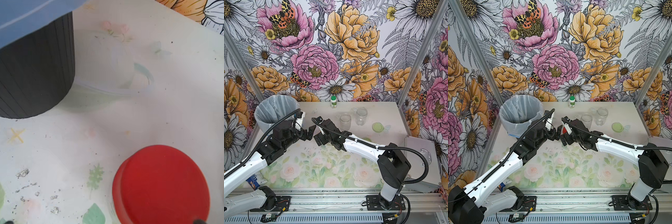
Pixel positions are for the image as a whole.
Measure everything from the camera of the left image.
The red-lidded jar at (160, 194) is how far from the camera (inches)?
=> The camera is 4.9 in from the red-lidded jar at (160, 194).
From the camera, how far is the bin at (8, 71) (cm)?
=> The camera is 18.8 cm from the bin at (8, 71).
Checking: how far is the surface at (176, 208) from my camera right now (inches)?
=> It's 4.8 in away.
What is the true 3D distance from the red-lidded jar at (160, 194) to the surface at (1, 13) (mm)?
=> approx 146 mm
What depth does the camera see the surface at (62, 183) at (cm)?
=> Estimated at 24.2 cm.
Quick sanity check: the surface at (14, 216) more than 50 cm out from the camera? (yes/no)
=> No.
